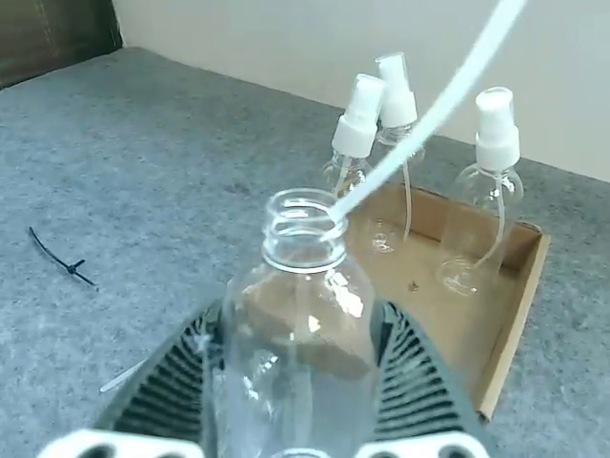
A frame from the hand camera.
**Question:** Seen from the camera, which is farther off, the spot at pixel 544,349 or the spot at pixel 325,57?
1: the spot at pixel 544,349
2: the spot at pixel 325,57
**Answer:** 2: the spot at pixel 325,57

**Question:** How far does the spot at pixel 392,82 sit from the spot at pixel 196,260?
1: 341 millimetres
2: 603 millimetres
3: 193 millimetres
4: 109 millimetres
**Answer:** 3: 193 millimetres

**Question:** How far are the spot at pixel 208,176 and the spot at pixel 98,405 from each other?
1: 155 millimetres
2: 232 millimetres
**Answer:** 2: 232 millimetres

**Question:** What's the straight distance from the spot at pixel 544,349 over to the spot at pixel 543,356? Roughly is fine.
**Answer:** 5 millimetres

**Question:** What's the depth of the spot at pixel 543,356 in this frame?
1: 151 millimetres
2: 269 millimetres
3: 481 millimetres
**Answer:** 2: 269 millimetres

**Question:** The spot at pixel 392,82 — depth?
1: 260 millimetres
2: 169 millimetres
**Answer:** 1: 260 millimetres

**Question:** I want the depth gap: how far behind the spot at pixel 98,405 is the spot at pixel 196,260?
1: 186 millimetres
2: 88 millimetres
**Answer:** 2: 88 millimetres

